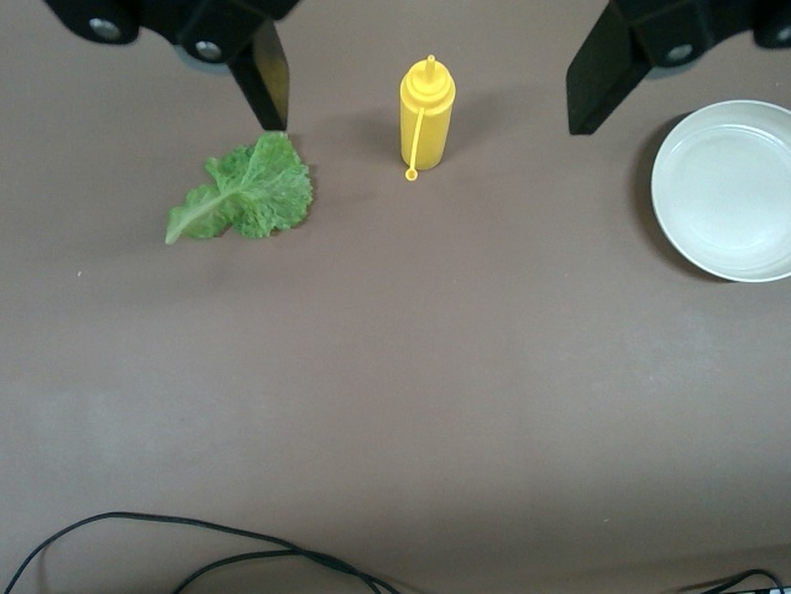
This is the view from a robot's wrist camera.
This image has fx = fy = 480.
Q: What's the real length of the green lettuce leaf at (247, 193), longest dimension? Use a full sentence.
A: Measured along its longest side, the green lettuce leaf at (247, 193) is about 171 mm.
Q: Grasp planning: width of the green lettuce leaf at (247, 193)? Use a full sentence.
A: To fit around the green lettuce leaf at (247, 193), the fingers should spread 105 mm.
